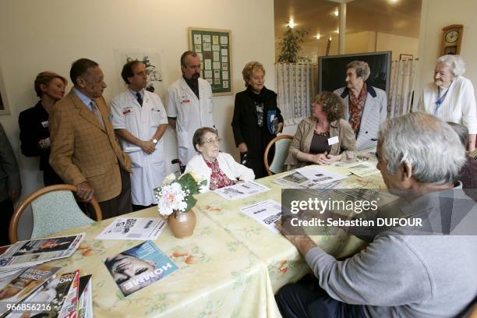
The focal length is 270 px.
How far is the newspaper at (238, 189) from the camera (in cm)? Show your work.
Edges: (214, 191), (269, 188)
True span ≈ 33.9 cm
Apparent span = √((269 - 214)² + (191 - 188)²) = 55 px
Depth = focal length · true span / apparent span = 270 · 33.9 / 55 = 166.4 cm
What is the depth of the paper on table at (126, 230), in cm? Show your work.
Edges: (96, 237), (165, 221)
True span ≈ 32.8 cm
Apparent span = √((165 - 96)² + (237 - 221)²) = 71 px
Depth = focal length · true span / apparent span = 270 · 32.8 / 71 = 124.7 cm
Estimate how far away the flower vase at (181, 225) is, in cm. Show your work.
Edges: (167, 223), (196, 223)
True span ≈ 12.1 cm
Apparent span = 196 - 167 = 29 px
Depth = focal length · true span / apparent span = 270 · 12.1 / 29 = 112.7 cm
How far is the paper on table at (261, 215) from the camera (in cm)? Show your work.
Edges: (240, 209), (278, 232)
True span ≈ 22.1 cm
Apparent span = √((278 - 240)² + (232 - 209)²) = 44 px
Depth = focal length · true span / apparent span = 270 · 22.1 / 44 = 135.6 cm
